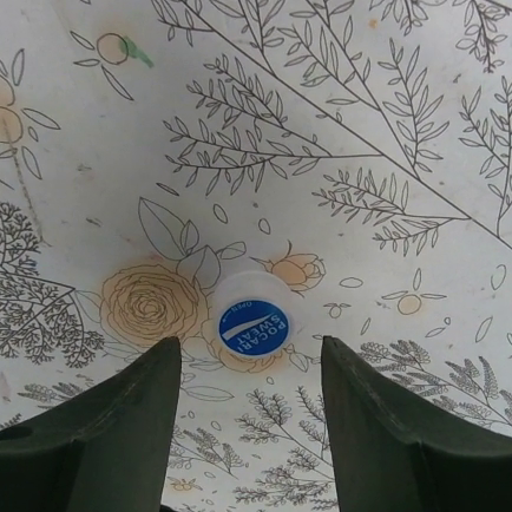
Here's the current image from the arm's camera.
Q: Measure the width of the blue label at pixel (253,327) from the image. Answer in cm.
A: About 2.4 cm across.
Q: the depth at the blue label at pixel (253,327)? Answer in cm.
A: It's roughly 15.7 cm from the lens.
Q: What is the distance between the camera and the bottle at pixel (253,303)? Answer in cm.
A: The depth is 15.4 cm.
